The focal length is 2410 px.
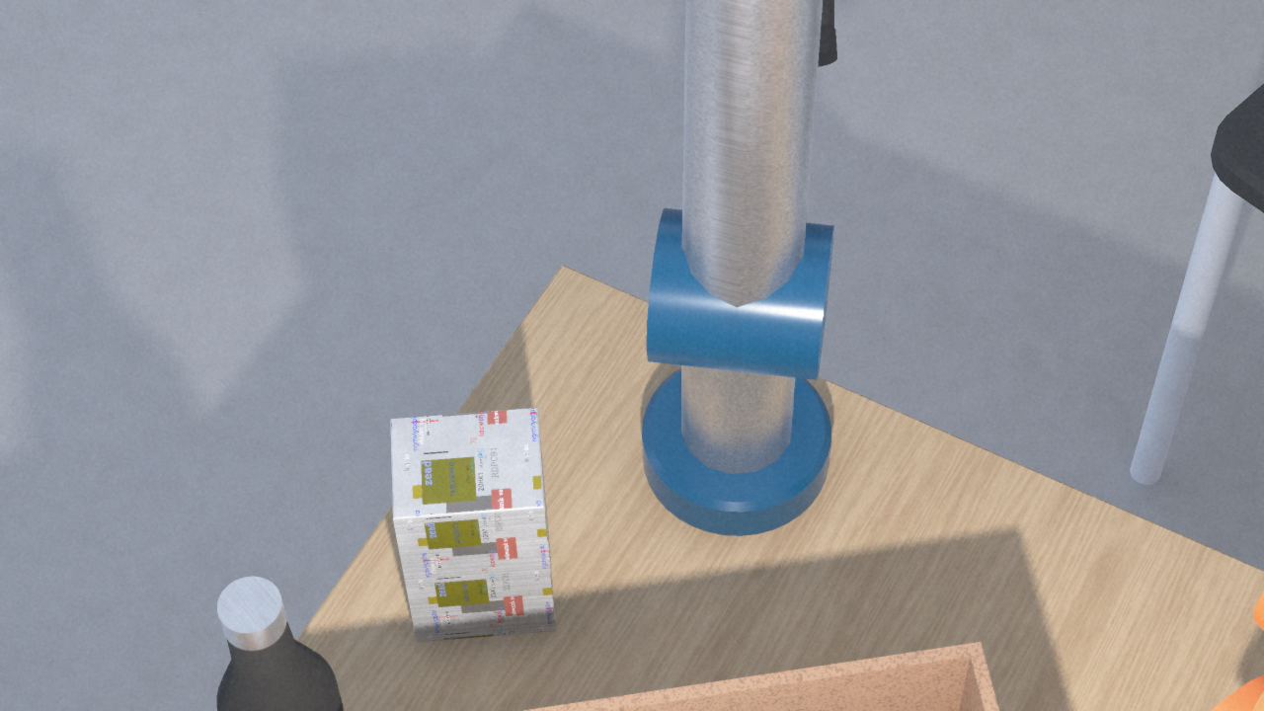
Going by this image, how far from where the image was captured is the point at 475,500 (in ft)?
4.117

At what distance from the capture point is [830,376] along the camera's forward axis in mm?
2260

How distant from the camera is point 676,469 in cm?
138.3

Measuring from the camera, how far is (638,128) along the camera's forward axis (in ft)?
7.998

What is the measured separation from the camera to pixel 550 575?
1.310 m

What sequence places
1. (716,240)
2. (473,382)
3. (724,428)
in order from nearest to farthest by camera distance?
(716,240), (724,428), (473,382)

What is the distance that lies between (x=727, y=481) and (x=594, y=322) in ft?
0.533

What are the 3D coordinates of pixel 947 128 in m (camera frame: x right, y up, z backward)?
(0.319, 0.229, -2.431)

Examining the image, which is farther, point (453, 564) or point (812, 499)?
point (812, 499)

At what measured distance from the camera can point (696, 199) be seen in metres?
1.208

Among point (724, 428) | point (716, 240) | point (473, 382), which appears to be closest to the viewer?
point (716, 240)

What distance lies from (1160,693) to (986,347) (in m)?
0.963

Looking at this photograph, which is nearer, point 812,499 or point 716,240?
point 716,240

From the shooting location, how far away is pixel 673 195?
7.835 ft

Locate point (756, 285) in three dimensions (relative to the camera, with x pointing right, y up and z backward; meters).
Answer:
(0.064, 0.036, -1.239)

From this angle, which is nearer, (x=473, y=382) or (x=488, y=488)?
(x=488, y=488)

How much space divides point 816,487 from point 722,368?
14.3 centimetres

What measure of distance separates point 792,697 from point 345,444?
3.665 feet

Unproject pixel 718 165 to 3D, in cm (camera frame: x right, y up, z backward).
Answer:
(4.2, 9.3, -117.6)

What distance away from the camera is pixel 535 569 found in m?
1.304

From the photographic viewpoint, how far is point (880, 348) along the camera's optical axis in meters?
2.278

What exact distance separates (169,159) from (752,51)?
4.641ft

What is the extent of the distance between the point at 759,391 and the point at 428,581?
20.8 centimetres
